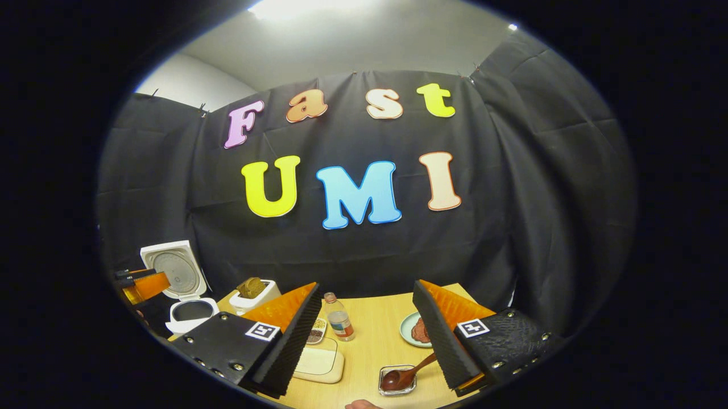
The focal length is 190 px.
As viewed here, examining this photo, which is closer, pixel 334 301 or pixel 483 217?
pixel 334 301

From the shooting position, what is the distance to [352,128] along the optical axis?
821 mm

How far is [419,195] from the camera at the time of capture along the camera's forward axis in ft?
2.606

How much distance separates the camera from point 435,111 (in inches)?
32.50

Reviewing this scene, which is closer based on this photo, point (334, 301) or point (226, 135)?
point (334, 301)

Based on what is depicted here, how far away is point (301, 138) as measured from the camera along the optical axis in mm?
803

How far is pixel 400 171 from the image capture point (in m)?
0.807

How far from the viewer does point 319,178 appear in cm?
80.6

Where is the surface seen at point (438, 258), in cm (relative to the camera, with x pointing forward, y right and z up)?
(76.7, 33.3, -26.8)

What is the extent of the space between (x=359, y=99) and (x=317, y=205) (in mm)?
677

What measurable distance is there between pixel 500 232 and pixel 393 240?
54.8 centimetres

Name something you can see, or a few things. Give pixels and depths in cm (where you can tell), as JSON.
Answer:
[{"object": "wooden table", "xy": [369, 318], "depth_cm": 54.7}, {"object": "plastic bottle", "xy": [340, 324], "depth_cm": 40.5}, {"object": "small metal holder", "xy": [396, 389]}]

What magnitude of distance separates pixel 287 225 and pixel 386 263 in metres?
0.497

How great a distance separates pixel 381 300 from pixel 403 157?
72.1 cm

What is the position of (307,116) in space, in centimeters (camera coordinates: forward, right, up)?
(81.0, -30.1, 53.3)

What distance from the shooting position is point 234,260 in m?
0.747

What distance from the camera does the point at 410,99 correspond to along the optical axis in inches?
32.99
